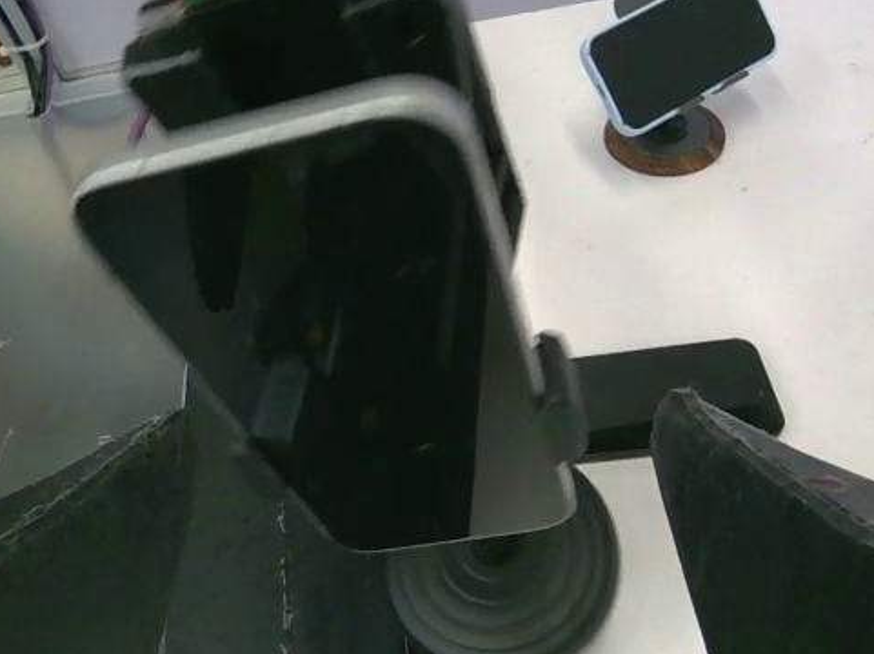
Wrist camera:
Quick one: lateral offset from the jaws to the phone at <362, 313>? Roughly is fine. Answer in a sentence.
Taken left-right from the claw, the phone at <362, 313> is located 1 cm to the left.
